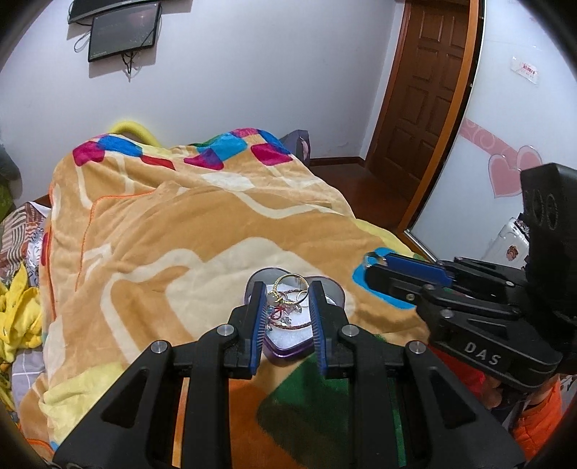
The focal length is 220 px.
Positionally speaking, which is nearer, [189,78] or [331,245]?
[331,245]

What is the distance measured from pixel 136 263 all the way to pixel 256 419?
220 mm

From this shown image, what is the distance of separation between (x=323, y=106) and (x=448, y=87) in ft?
3.481

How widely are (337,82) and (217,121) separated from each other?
990mm

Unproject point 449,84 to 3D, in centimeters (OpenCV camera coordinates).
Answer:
(122.4, -113.4, 106.7)

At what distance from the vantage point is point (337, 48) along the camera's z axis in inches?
47.99

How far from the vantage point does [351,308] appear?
0.235 meters

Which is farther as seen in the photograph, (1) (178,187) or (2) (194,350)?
(1) (178,187)

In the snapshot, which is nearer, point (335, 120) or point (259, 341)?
point (259, 341)

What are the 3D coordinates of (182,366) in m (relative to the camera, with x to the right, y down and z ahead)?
(-0.038, 0.047, 0.061)

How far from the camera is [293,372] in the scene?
0.174m

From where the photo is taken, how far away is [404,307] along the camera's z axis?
0.234 metres

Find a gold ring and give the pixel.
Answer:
(293, 284)

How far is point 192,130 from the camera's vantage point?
1191 millimetres

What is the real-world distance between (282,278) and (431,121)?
6.060 feet

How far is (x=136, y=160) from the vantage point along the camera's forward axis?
421mm

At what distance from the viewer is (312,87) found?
1.388 metres

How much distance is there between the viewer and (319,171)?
1.905m

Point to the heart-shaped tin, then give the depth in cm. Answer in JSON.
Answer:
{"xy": [288, 348], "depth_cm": 16.2}
